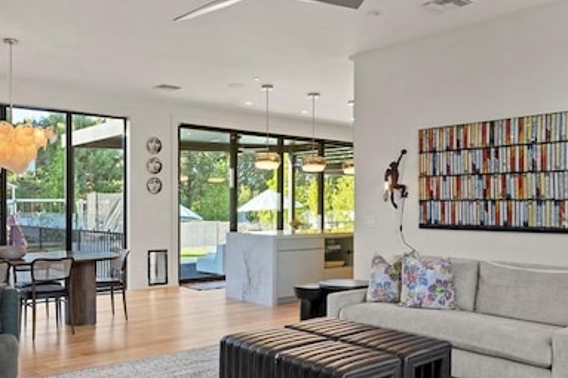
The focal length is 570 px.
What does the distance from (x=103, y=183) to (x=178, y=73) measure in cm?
231

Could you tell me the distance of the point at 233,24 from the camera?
17.0 ft

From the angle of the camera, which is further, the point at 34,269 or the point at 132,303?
the point at 132,303

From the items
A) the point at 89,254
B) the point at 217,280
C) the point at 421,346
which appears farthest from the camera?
the point at 217,280

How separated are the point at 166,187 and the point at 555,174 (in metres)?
5.86

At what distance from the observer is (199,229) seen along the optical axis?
948 centimetres

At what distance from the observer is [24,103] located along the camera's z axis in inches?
296

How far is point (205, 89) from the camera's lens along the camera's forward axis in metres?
8.12

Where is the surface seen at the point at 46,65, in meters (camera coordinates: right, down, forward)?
(-2.79, -1.44, 6.63)

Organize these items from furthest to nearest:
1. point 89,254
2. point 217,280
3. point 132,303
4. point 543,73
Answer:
1. point 217,280
2. point 132,303
3. point 89,254
4. point 543,73

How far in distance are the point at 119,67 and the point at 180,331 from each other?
126 inches

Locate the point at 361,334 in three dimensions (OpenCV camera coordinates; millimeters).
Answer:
(495, 941, 3676)

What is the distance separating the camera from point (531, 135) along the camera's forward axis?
15.8ft

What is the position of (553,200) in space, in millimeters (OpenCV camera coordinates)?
(2144, 98, 4631)

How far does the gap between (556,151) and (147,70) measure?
4.60 meters

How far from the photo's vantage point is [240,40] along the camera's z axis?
5.73 metres

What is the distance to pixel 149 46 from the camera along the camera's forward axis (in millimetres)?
5894

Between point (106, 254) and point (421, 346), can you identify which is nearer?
point (421, 346)

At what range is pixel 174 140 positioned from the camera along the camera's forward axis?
9.04m

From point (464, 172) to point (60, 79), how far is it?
5.18 m

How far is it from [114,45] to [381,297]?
3.63m

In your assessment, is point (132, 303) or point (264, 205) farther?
point (264, 205)

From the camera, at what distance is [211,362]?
4.58 m
